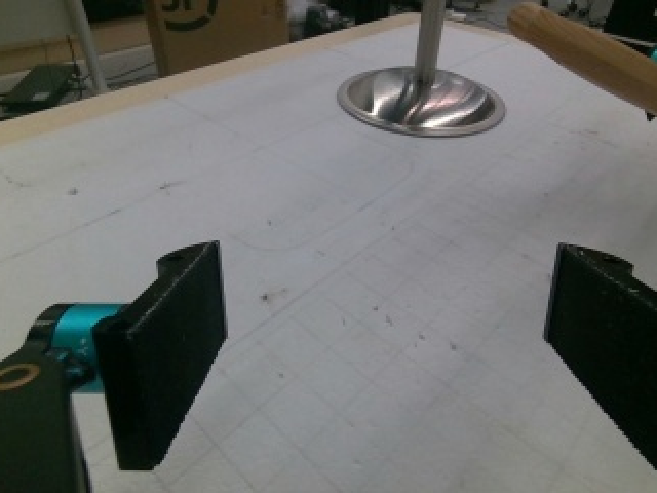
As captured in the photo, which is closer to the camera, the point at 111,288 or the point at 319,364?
the point at 319,364

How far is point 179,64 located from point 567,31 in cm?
155.4

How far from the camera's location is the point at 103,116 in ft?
1.196

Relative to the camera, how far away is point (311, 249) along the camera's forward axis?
0.245 m

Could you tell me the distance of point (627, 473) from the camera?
0.154 metres

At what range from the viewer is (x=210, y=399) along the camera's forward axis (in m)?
0.172

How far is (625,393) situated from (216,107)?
0.371 metres

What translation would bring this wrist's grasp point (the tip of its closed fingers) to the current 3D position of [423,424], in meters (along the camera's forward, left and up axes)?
(0.054, -0.023, -0.059)

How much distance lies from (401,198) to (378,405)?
0.152m

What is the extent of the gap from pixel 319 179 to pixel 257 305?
0.389ft

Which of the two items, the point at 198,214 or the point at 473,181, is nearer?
the point at 198,214

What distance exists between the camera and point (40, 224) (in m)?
0.255

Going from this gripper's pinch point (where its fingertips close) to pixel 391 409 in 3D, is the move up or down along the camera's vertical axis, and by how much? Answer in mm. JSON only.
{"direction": "down", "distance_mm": 55}

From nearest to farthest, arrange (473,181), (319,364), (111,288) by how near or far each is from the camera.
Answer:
(319,364), (111,288), (473,181)

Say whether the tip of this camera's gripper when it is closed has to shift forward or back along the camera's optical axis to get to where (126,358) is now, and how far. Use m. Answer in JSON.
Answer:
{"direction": "back", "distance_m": 0.045}

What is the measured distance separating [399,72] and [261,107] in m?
0.135

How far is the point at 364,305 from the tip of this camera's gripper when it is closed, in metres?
0.102

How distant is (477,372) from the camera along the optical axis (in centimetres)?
18.5

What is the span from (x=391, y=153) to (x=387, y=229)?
97 millimetres

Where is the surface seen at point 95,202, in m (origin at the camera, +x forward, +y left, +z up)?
(0.273, 0.140, 0.027)

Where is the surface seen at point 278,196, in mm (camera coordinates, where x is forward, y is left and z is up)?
(285, 32, 32)

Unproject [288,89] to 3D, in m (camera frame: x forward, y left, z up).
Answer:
(0.421, 0.037, 0.148)

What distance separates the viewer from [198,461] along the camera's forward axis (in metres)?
0.154

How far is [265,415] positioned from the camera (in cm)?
16.8

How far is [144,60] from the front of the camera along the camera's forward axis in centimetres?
221.3

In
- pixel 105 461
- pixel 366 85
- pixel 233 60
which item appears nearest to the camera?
pixel 105 461

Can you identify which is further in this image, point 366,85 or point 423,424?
point 366,85
